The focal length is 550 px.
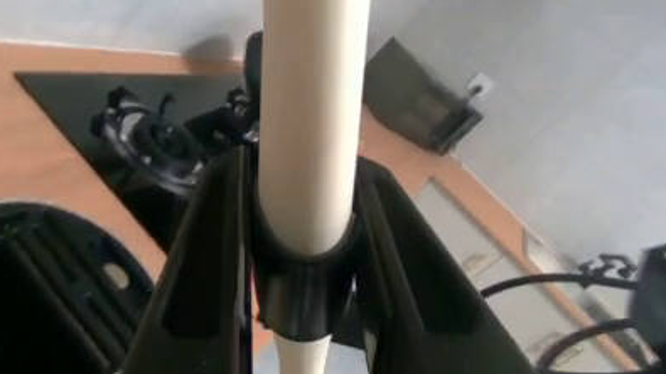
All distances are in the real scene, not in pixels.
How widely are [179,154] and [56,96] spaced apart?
0.18 metres

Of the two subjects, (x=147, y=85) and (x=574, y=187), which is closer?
(x=147, y=85)

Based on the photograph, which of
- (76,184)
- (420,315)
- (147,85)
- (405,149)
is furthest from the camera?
(405,149)

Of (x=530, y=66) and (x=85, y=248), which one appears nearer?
(x=85, y=248)

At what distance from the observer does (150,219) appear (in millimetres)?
681

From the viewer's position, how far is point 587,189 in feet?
6.29

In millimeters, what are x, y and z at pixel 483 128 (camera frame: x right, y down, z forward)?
(509, -200, 1992)

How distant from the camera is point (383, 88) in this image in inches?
72.43

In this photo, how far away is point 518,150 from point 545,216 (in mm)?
240

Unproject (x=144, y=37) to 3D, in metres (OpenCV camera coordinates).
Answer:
(-0.324, -0.257, 0.917)

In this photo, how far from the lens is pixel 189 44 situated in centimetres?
103.8

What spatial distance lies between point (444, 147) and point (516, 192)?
314 millimetres

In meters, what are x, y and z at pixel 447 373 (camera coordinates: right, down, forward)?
(0.015, 0.025, 0.076)

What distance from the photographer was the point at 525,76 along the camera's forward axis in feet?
6.32

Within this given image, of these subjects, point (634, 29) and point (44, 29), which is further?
point (634, 29)

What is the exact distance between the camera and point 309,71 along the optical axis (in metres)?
0.09

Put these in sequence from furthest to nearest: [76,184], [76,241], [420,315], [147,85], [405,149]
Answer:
[405,149]
[147,85]
[76,184]
[76,241]
[420,315]

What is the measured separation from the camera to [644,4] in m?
1.78

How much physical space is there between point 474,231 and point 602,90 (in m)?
0.61

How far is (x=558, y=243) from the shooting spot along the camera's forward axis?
6.460 feet

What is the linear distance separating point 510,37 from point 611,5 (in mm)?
292

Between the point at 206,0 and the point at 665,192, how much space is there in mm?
1566

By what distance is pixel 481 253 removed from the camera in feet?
5.84
